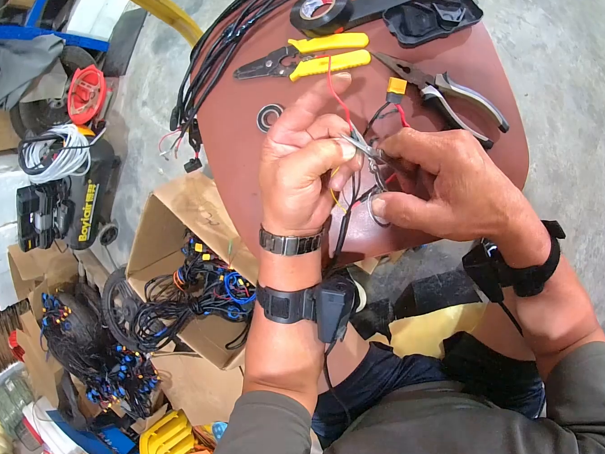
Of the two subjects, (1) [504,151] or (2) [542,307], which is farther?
(1) [504,151]

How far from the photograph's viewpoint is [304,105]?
8.05 inches

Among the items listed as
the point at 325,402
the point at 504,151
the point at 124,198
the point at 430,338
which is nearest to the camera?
the point at 504,151

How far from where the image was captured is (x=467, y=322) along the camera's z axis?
456 millimetres

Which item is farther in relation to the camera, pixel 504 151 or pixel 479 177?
pixel 504 151

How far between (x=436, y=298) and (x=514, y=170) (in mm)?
451

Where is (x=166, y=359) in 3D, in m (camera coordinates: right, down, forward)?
(-0.631, 0.590, 1.038)

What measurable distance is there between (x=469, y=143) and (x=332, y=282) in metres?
0.177

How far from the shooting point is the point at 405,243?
0.981 feet

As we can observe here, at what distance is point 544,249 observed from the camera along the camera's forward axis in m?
0.174

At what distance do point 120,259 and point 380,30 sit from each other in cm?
140.0

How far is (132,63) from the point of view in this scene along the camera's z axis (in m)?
0.861

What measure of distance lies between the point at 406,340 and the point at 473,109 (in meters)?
0.459

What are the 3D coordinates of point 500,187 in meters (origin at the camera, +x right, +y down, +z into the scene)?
(0.154, -0.031, 0.176)

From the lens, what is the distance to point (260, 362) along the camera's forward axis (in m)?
0.293

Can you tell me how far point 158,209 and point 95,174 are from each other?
0.542 meters

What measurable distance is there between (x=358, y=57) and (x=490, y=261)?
0.261 m

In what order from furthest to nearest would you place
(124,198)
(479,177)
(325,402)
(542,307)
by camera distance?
1. (124,198)
2. (325,402)
3. (542,307)
4. (479,177)

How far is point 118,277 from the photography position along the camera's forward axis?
110.8cm

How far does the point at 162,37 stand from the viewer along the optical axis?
78.6cm

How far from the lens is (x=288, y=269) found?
0.853 feet

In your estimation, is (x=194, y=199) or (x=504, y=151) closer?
(x=504, y=151)

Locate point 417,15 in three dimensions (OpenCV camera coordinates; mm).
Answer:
(118, -235, 220)
